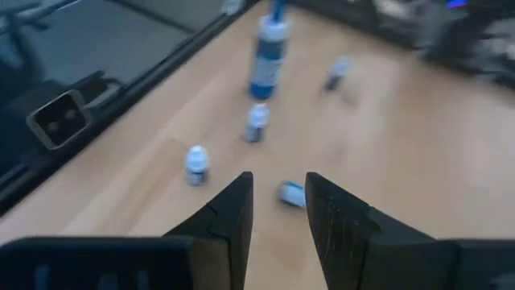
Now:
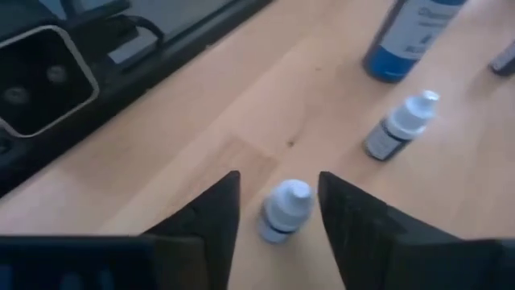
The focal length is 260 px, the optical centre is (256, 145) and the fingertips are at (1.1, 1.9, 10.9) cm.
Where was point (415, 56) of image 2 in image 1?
[270, 85]
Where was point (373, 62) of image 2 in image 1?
[251, 90]
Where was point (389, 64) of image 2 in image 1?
[258, 91]
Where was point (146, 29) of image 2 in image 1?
[112, 84]
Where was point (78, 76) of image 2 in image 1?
[79, 114]
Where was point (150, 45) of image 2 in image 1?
[113, 93]
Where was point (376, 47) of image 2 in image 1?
[250, 83]
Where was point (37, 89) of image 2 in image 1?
[62, 122]
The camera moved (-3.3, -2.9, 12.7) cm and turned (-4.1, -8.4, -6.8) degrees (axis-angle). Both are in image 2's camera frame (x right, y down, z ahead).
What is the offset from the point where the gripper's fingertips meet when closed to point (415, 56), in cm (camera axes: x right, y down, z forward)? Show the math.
In image 1: (270, 85)
Lens distortion: small
Corrected for the turn = (270, 85) rotated by (4.1, 8.4, 6.8) degrees = (318, 68)
Disparity in x = 318 - 415 = -97 px
Pixels from centre = 318 - 256 = 62 px
Depth = (focal length * move right - pixels from centre * move ahead) / disparity = (260 * (-3.3) - 62 * 12.7) / (-97) = (-858 - 787.4) / (-97) = -1645.4 / (-97) = 17.0 cm
Right of the camera ~ 10.6 cm
Down from the camera ~ -5.8 cm
Offset = (right, down, depth) - fingertips = (10.6, -5.8, 17.0) - (1.1, 1.9, 10.9) = (9.5, -7.7, 6.1) cm
Between the fingers? no
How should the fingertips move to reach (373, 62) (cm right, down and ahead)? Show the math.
In image 1: (251, 90)
Lens distortion: small
Corrected for the turn = (251, 90) rotated by (4.1, 8.4, 6.8) degrees = (297, 72)
Disparity in x = 297 - 373 = -76 px
Pixels from centre = 297 - 256 = 41 px
Depth = (focal length * move right - pixels from centre * move ahead) / disparity = (260 * (-3.3) - 41 * 12.7) / (-76) = (-858 - 520.7) / (-76) = -1378.7 / (-76) = 18.1 cm
Right of the camera = (x - centre x) * depth / focal length = (373 - 256) * 18.1 / 260 = 8.1 cm
Down from the camera = (y - centre y) * depth / focal length = (62 - 145) * 18.1 / 260 = -5.8 cm
Offset = (right, down, depth) - fingertips = (8.1, -5.8, 18.1) - (1.1, 1.9, 10.9) = (7.0, -7.7, 7.2) cm
Between the fingers? no
